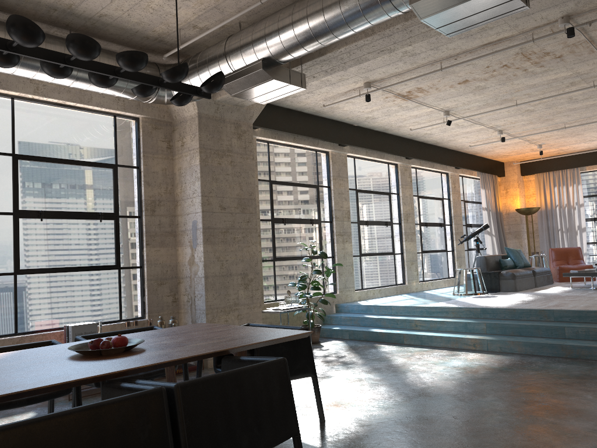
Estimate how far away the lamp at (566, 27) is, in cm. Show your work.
Edge pixels: (561, 17), (572, 37)
True size: about 24.9 cm
Apparent size = sqrt((572 - 561)^2 + (37 - 17)^2) = 23 px
Focal length: about 520 px
Distance = focal length * true size / apparent size = 520 * 24.9 / 23 = 563.0 cm
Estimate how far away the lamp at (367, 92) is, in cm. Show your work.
Edge pixels: (367, 82), (367, 102)
True size: about 28.5 cm
Apparent size = 102 - 82 = 20 px
Distance = focal length * true size / apparent size = 520 * 28.5 / 20 = 741.0 cm
